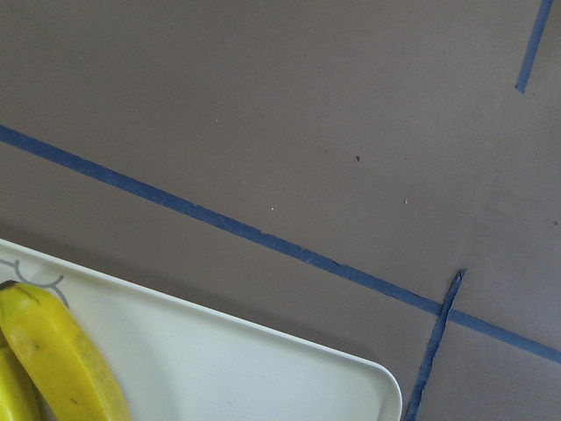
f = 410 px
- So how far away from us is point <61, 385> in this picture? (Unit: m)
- Approx. 0.24 meters.
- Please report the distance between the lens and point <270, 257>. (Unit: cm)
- Approx. 31 centimeters.
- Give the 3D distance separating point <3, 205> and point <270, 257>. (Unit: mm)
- Approx. 185 millimeters.
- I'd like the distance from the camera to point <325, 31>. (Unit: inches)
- Approx. 13 inches.
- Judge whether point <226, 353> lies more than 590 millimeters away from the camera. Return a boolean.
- False
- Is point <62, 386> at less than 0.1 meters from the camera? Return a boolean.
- False
